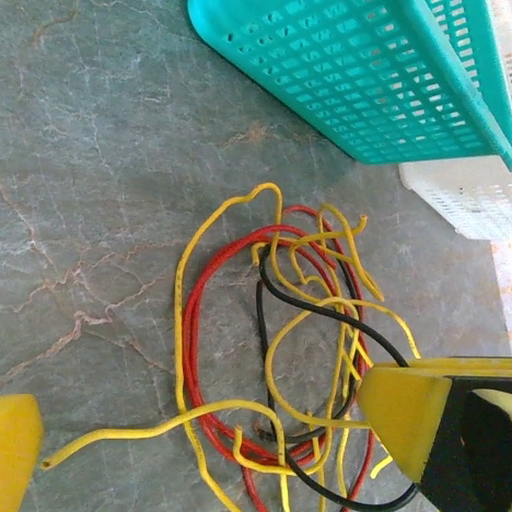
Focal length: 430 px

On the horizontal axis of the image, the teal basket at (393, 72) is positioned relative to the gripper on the right.
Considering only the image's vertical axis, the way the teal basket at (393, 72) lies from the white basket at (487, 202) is up.
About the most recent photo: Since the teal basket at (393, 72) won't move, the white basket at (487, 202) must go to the left in the image to meet it.
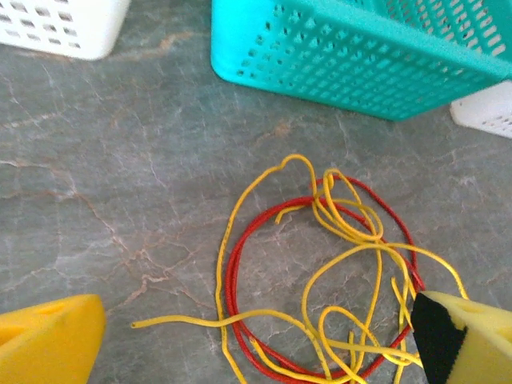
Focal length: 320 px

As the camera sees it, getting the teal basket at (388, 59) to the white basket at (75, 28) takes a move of 0.189 metres left, 0.006 metres up and 0.028 metres back.
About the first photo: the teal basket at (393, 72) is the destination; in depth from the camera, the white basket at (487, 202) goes closer
